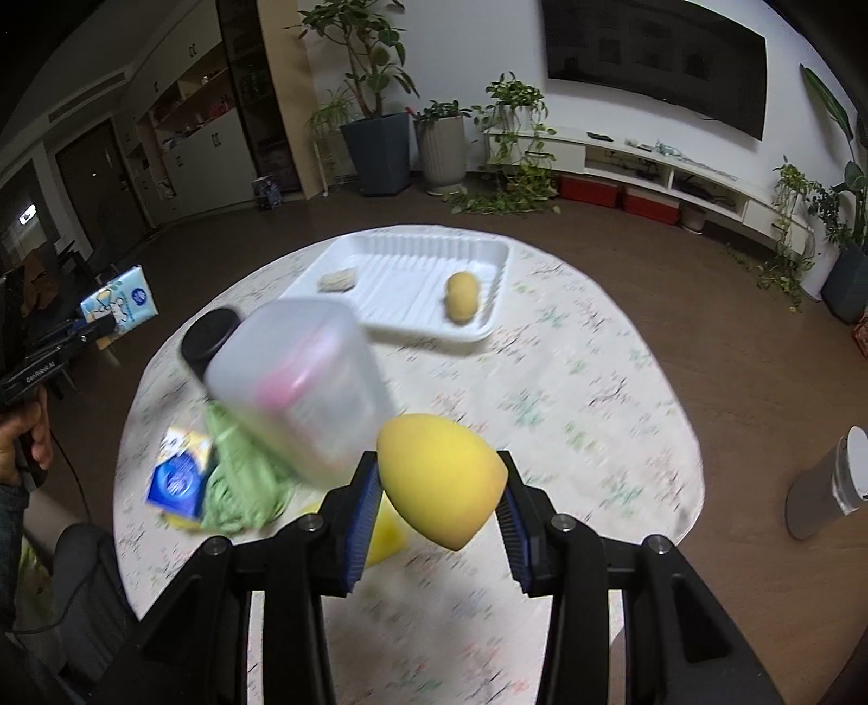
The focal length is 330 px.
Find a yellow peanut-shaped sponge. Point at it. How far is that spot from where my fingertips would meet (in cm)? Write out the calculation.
Where the fingertips would meet: at (437, 468), depth ≈ 12.9 cm
Yellow peanut-shaped sponge: at (462, 297), depth ≈ 35.4 cm
Forward = object depth - fingertip depth = 35.4 - 12.9 = 22.5 cm
Right of the fingertips ≈ 2.9 cm
Down from the fingertips ≈ -12.2 cm
Total distance = √(forward² + right² + down²) = √(22.5² + 2.9² + (-12.2)²) = 25.8 cm
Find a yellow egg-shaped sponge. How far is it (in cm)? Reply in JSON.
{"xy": [440, 479], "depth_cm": 9.3}
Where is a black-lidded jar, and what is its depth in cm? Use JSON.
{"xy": [208, 338], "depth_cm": 24.0}
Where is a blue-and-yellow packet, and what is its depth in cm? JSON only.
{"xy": [178, 478], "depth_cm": 20.7}
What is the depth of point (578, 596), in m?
0.053
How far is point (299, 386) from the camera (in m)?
0.176
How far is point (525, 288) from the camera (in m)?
0.405
